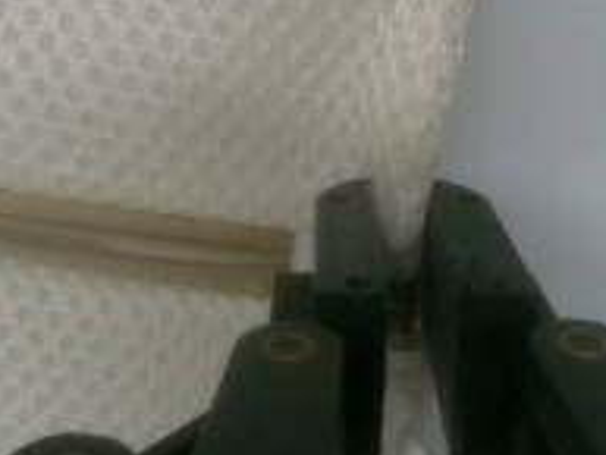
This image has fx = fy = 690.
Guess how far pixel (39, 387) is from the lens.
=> 13.6 cm
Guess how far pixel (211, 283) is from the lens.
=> 12.5 cm
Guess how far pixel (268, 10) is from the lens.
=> 11.4 cm
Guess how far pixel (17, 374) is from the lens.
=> 13.6 cm
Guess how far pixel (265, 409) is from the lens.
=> 6.3 cm
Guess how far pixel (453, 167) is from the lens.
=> 15.4 cm
